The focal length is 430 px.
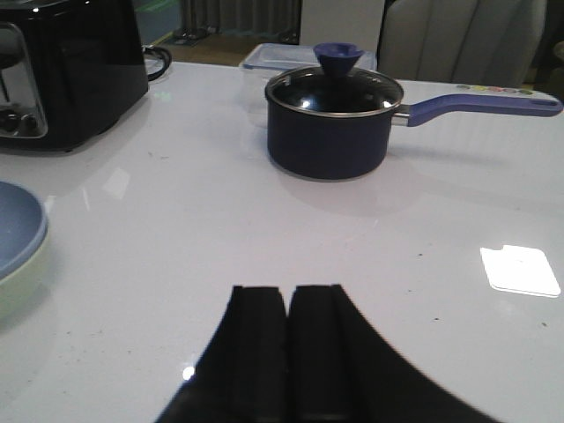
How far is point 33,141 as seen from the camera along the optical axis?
0.54 meters

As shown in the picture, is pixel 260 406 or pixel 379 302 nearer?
pixel 260 406

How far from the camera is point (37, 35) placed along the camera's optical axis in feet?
1.59

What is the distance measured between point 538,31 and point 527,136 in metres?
0.80

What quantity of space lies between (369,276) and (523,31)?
4.071ft

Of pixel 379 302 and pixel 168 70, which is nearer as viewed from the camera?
pixel 379 302

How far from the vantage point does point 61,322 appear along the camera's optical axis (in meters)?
0.35

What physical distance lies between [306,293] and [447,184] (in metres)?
0.49

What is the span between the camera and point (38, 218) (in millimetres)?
359

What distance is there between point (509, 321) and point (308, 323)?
1.103 feet

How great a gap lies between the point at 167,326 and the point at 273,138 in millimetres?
295

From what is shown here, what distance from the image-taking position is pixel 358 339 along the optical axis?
0.293ft

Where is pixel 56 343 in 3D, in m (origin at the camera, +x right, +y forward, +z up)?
(-0.169, 0.333, -0.108)

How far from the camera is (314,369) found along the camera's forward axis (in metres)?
0.08

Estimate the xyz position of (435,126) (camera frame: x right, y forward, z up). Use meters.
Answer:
(0.252, 0.702, 0.120)

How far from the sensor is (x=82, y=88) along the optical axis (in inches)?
22.15

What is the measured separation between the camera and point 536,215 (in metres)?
0.50

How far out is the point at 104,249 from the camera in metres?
0.42

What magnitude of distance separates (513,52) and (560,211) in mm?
1024

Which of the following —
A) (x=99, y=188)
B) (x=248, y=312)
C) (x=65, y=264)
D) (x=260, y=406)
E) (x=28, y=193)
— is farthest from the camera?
(x=99, y=188)

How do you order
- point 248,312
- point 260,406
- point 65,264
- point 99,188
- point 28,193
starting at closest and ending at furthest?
point 260,406
point 248,312
point 28,193
point 65,264
point 99,188

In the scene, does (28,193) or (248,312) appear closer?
(248,312)

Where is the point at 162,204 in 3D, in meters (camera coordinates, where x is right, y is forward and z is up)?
(-0.132, 0.493, -0.003)
